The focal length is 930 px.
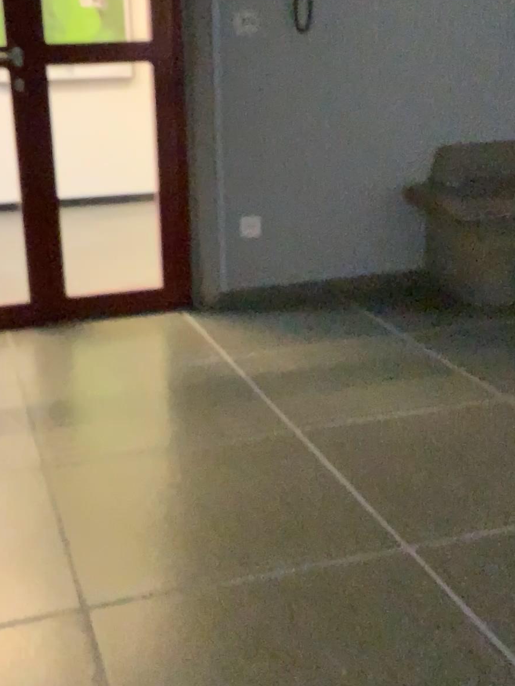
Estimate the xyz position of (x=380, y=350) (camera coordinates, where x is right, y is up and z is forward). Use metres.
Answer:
(0.44, -0.03, 3.37)

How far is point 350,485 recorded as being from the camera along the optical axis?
2.38 meters

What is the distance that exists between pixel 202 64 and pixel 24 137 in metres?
0.76

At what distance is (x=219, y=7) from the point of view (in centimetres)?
361

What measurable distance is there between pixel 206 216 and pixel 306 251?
0.48 meters

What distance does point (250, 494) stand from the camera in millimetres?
2338

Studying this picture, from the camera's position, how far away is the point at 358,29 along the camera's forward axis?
3.81 metres

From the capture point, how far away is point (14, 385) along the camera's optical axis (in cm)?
305

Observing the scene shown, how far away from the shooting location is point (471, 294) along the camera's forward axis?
3.84 m

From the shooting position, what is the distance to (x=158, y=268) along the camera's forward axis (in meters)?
3.94

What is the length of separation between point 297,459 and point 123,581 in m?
0.70

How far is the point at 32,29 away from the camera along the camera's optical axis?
347cm

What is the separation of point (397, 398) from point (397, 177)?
4.78 ft

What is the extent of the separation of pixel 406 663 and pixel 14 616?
29.9 inches

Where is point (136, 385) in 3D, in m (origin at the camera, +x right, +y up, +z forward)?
(-0.39, -0.14, 3.04)

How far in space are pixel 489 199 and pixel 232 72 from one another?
1136mm

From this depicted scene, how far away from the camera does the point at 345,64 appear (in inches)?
151

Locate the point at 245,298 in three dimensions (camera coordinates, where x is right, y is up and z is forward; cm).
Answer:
(-5, 19, 397)
